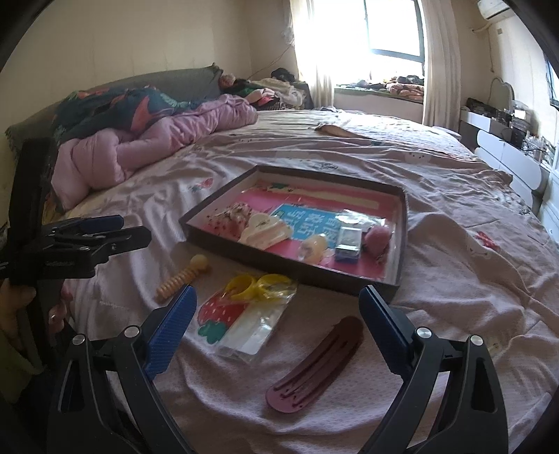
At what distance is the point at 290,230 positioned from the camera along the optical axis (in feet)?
0.967

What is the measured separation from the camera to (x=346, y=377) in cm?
14.2

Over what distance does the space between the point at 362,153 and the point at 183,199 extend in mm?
506

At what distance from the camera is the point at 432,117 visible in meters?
1.807

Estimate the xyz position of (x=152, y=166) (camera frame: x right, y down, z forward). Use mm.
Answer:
(-517, -263, 753)

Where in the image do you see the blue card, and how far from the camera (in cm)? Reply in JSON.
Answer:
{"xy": [307, 221], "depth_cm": 32.3}

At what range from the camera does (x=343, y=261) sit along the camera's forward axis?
25.2 centimetres

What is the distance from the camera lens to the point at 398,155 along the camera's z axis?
0.536 m

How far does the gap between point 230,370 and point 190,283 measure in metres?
0.127

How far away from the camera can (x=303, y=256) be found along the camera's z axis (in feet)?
0.798

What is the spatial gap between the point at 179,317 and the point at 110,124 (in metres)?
0.912

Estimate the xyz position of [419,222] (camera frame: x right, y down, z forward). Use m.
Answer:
(0.218, -0.011, 0.277)

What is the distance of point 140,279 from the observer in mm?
236

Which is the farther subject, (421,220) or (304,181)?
(304,181)

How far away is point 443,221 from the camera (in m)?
0.258

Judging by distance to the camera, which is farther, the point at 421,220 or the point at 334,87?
the point at 334,87

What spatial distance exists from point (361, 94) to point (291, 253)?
9.366ft

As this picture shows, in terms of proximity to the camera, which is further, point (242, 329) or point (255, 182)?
point (255, 182)
